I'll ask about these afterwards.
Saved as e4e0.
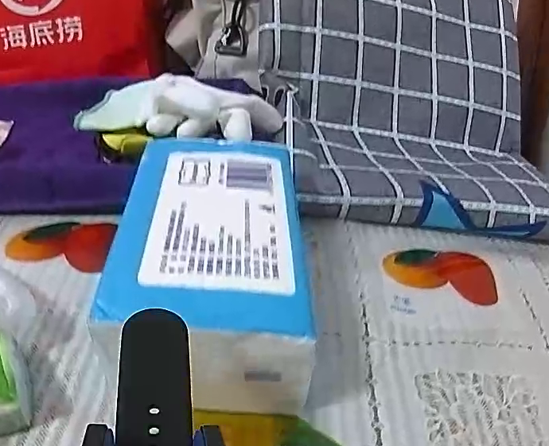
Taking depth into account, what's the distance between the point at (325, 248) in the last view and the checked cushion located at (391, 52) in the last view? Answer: 228 millimetres.
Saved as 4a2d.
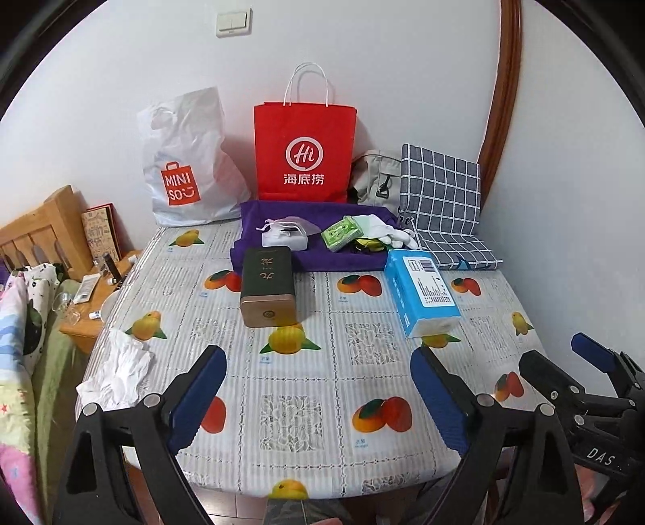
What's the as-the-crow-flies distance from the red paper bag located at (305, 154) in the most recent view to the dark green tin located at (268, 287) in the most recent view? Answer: 344 millimetres.
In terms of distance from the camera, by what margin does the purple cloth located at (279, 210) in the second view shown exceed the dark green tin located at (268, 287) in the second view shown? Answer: 225 millimetres.
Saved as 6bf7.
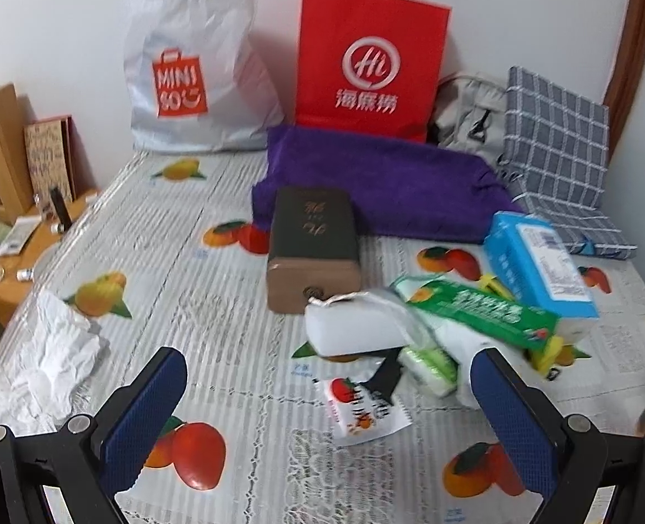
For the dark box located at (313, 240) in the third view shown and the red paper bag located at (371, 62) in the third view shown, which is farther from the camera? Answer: The red paper bag.
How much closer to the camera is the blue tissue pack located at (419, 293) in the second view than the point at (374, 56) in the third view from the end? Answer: 62 millimetres.
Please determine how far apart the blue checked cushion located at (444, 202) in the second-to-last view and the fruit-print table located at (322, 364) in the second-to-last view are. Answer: 499 millimetres.
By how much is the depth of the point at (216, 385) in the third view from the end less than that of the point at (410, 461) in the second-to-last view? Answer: 42 millimetres.
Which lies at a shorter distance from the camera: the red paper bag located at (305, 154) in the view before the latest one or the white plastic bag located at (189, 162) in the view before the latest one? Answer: The white plastic bag.
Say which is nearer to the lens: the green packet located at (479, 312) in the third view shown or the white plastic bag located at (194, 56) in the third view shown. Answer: The green packet.
